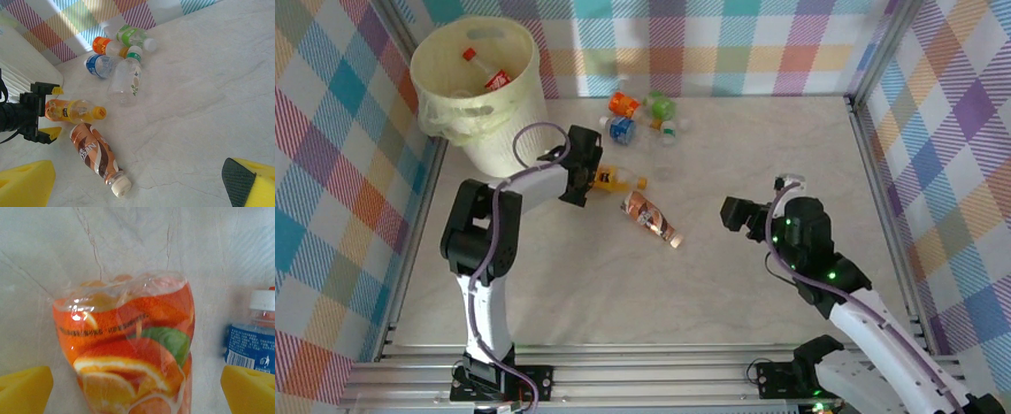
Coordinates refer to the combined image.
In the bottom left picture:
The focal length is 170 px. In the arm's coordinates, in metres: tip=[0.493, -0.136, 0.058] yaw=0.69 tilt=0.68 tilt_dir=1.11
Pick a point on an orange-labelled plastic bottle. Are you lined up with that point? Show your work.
Orange-labelled plastic bottle: at (129, 349)
Where the gripper would land, going straight down: (136, 375)
Gap right in the picture ≈ -0.020 m
Gap up in the picture ≈ 0.029 m
Picture right, in the arm's axes = (cos(yaw), sin(yaw)) = (cos(0.69), sin(0.69)) = (0.771, 0.637)
Picture up, in the arm's axes = (-sin(yaw), cos(yaw)) = (-0.637, 0.771)
Move = gap right * picture right + gap up * picture up = -0.020 * (0.771, 0.637) + 0.029 * (-0.637, 0.771) = (-0.034, 0.010) m
Goal = tip + move = (0.493, -0.136) + (-0.034, 0.010) = (0.459, -0.126) m
Length of the move = sqrt((-0.034)^2 + 0.010^2) = 0.035 m
Lined up (within 0.02 m)? 0.035 >= 0.02, so no
